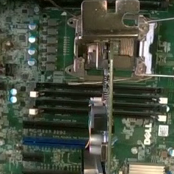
Is the point at column 170, row 127 further back in the scene than the gpu @ column 105, row 141? Return a boolean.

true

I want to know how far the point at column 160, row 62 is from the camera. (in cm)

33.9 centimetres

Give me the range from the camera to the point at column 137, row 107. (in cm)

33.9 centimetres

Along the viewing direction, how far away is the point at column 47, row 14 (cm)?

34.1 centimetres

Range to the point at column 114, row 98 (cm)?

34.0 centimetres

